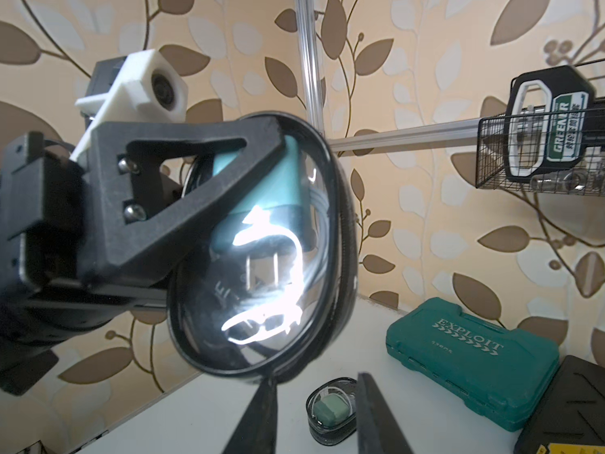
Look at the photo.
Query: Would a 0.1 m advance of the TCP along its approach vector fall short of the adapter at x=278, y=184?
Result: no
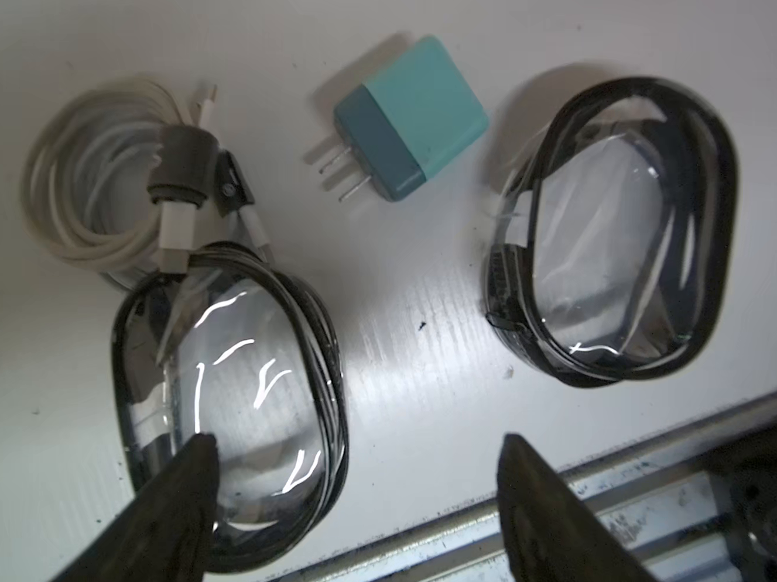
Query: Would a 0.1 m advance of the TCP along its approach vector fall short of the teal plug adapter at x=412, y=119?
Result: no
